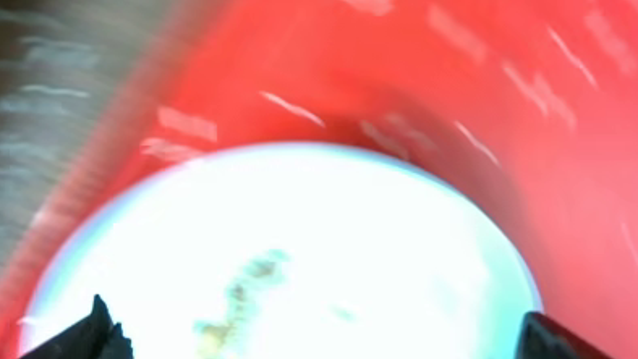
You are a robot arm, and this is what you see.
**Tell me how far it is between the spot at pixel (365, 88) and the spot at pixel (185, 96). (in inches)**
2.4

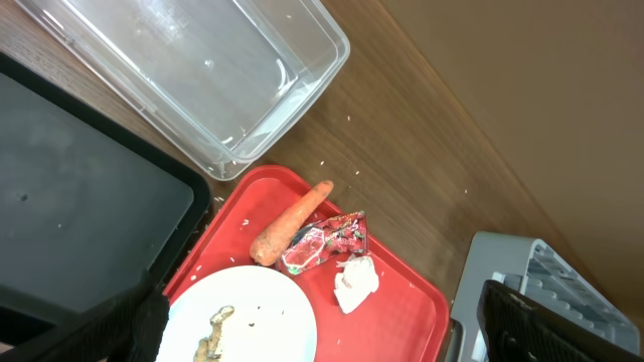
**Tell me how far it is between the spot at pixel (421, 341) and the spot at pixel (268, 341). (in inches)**
10.4

